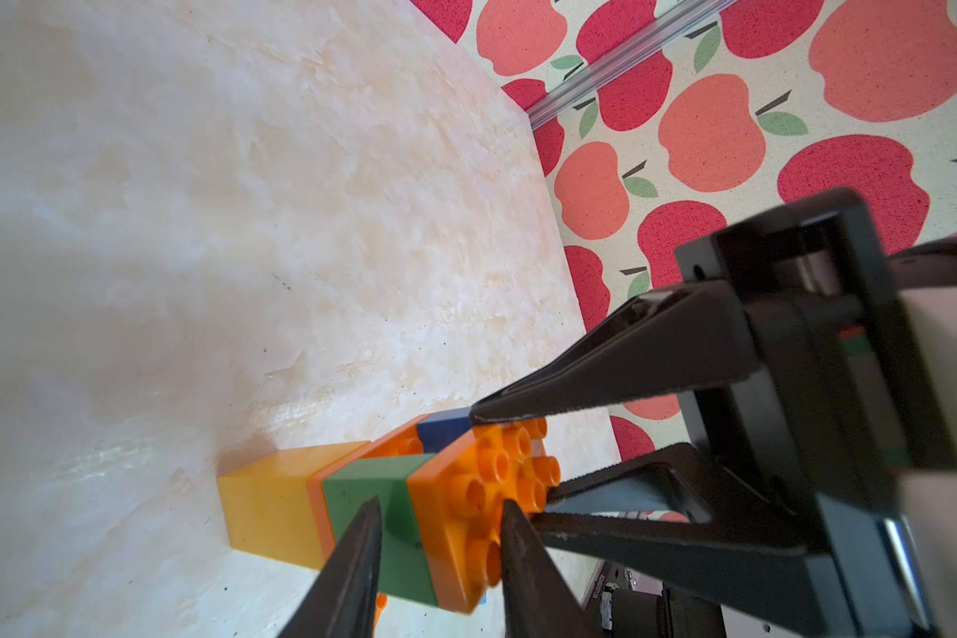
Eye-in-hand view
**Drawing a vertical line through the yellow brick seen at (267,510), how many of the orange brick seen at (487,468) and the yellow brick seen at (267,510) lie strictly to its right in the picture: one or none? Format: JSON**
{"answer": "one"}

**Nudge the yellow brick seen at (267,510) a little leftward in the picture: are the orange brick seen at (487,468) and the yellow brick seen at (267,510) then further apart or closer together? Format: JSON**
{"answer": "further apart"}

